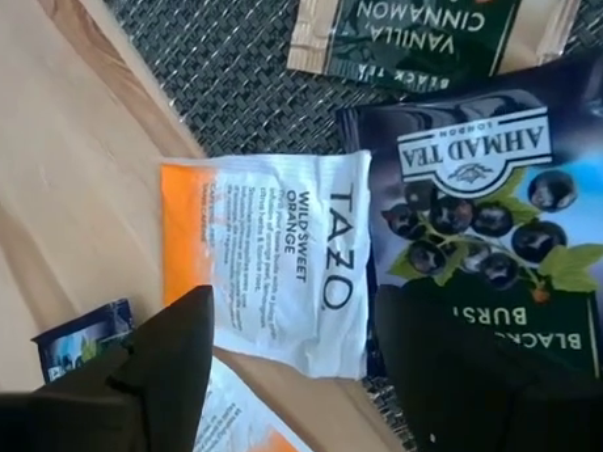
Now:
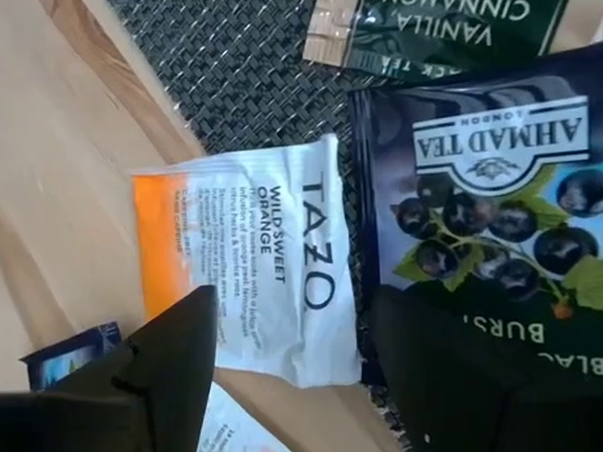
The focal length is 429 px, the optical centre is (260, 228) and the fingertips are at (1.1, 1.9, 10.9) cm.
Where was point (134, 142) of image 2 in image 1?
[133, 136]
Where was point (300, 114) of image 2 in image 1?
[284, 110]
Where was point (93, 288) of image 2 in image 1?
[99, 273]
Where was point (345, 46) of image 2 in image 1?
[325, 56]
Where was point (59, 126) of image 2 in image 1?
[62, 122]
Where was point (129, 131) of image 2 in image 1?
[128, 127]
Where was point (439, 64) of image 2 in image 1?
[409, 70]
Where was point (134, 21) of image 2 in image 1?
[131, 23]
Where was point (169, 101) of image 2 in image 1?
[165, 98]
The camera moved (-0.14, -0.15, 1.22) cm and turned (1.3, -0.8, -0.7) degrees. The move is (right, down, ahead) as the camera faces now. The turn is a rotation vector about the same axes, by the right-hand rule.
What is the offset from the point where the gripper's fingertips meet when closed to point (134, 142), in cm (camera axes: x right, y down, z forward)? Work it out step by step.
In image 1: (133, 136)
Lens distortion: small
Without the rotation = (133, 136) rotated by (-1.3, 0.8, 0.7) degrees = (141, 145)
Parallax in x = 141 - 134 = 7 px, too small to triangulate
Estimated depth ≈ 14.6 cm
Right of the camera = (x - centre x) × depth / focal length = (134 - 260) × 14.6 / 429 = -4.3 cm
Down from the camera = (y - centre y) × depth / focal length = (142 - 228) × 14.6 / 429 = -2.9 cm
From the fingertips = (right, down, depth) - fingertips = (-4.3, -2.9, 14.6) - (1.1, 1.9, 10.9) = (-5.4, -4.8, 3.7) cm
Would closing now pinch that exact spot? no
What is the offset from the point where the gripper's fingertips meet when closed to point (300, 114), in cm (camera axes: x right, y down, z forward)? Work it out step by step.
In image 1: (284, 110)
Lens distortion: small
Without the rotation = (284, 110) rotated by (-1.3, 0.8, 0.7) degrees = (291, 121)
Parallax in x = 291 - 300 = -9 px, too small to triangulate
Estimated depth ≈ 11.4 cm
Right of the camera = (x - centre x) × depth / focal length = (300 - 260) × 11.4 / 429 = 1.1 cm
Down from the camera = (y - centre y) × depth / focal length = (114 - 228) × 11.4 / 429 = -3.0 cm
From the fingertips = (right, down, depth) - fingertips = (1.1, -3.0, 11.4) - (1.1, 1.9, 10.9) = (0.0, -4.9, 0.5) cm
Would closing now pinch that exact spot? no
